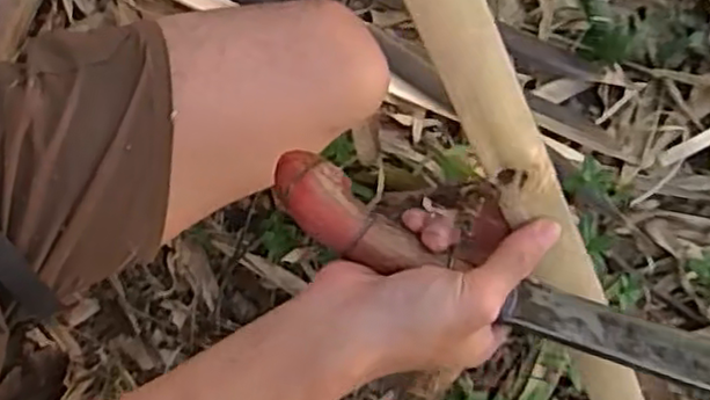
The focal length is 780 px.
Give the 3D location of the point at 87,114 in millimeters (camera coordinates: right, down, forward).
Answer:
(-184, -59, 512)

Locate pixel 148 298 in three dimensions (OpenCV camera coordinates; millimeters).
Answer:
(-217, 103, 793)

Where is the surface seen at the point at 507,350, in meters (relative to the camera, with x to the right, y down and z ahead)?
(0.167, 0.168, 0.897)

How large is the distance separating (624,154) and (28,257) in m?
0.756

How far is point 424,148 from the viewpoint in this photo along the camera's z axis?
89.8 cm

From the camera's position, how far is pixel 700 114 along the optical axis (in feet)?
3.515

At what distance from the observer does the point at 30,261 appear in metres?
0.520

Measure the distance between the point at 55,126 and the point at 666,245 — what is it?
2.604 ft

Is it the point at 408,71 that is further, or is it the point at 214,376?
the point at 408,71

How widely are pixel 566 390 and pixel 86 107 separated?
63.8cm

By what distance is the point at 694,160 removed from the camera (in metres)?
1.092

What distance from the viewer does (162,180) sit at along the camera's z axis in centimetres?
53.1

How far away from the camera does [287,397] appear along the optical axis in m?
0.370

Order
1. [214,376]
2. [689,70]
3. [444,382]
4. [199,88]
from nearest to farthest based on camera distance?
1. [214,376]
2. [199,88]
3. [444,382]
4. [689,70]

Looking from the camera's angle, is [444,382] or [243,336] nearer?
[243,336]

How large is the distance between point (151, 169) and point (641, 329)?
0.321 m

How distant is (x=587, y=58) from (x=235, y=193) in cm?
63.9

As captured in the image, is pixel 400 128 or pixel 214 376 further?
pixel 400 128

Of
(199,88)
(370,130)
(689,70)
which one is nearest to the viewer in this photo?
(199,88)

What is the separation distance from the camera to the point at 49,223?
51.6cm

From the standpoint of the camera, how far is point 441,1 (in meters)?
0.328

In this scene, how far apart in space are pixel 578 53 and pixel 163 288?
61.6 centimetres

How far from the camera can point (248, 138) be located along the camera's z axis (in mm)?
532
